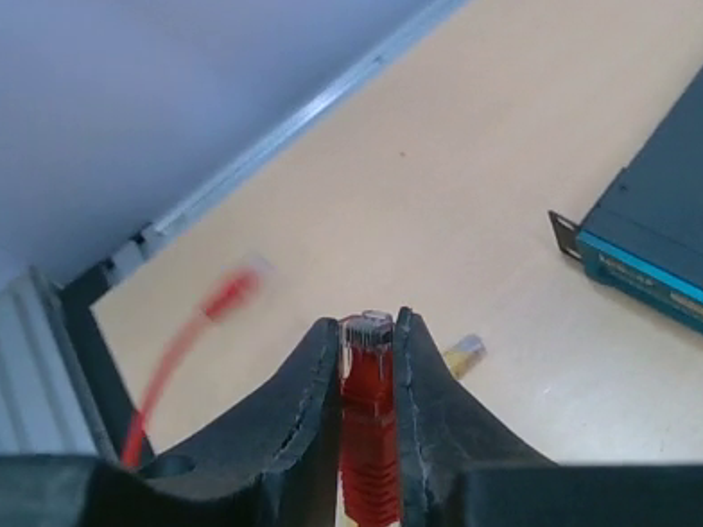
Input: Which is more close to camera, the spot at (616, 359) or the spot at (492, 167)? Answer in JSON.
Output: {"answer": "spot at (616, 359)"}
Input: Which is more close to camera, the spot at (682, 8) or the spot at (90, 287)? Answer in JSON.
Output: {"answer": "spot at (682, 8)"}
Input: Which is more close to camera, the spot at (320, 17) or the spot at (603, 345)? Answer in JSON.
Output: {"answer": "spot at (603, 345)"}
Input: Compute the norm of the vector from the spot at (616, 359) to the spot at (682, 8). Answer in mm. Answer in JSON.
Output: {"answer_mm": 242}
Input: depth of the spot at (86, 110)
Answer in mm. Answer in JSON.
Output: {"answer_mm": 491}
